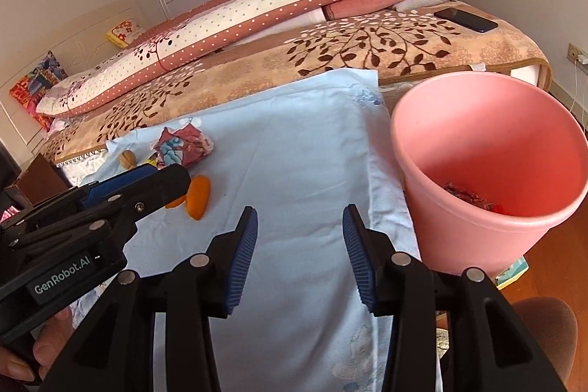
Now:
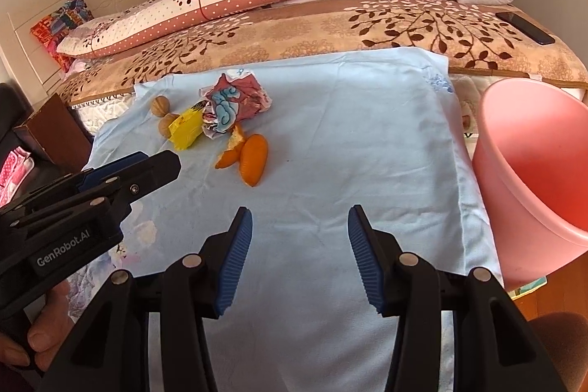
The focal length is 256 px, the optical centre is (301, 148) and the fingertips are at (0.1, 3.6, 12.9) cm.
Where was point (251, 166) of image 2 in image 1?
[195, 204]
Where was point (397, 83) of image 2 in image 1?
[324, 107]
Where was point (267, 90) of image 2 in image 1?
[210, 135]
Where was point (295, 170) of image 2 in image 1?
[231, 202]
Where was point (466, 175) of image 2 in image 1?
[383, 183]
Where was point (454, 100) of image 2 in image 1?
[382, 112]
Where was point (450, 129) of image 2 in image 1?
[369, 142]
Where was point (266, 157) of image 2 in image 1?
[208, 194]
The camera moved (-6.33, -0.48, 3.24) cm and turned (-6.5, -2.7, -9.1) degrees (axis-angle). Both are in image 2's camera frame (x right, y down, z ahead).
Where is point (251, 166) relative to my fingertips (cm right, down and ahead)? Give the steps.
Same point in image 1: (195, 204)
Lens distortion: too large to triangulate
Estimated depth ≈ 23.4 cm
Right of the camera = (x − centre x) × depth ÷ focal length = (251 − 301) × 23.4 ÷ 256 = -4.6 cm
Down from the camera = (y − centre y) × depth ÷ focal length = (166 − 148) × 23.4 ÷ 256 = 1.6 cm
Offset = (right, down, depth) − fingertips = (-4.6, 1.6, 23.4) − (0.1, 3.6, 12.9) = (-4.7, -2.0, 10.5) cm
Would closing now pinch that exact spot? no
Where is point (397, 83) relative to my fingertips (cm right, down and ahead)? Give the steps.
Same point in image 1: (324, 107)
Lens distortion: too large to triangulate
Estimated depth ≈ 30.1 cm
Right of the camera ≈ 12.1 cm
Down from the camera ≈ -8.3 cm
Offset = (right, down, depth) − fingertips = (12.1, -8.3, 30.1) − (0.1, 3.6, 12.9) = (12.0, -11.9, 17.2) cm
Would closing now pinch that exact spot? no
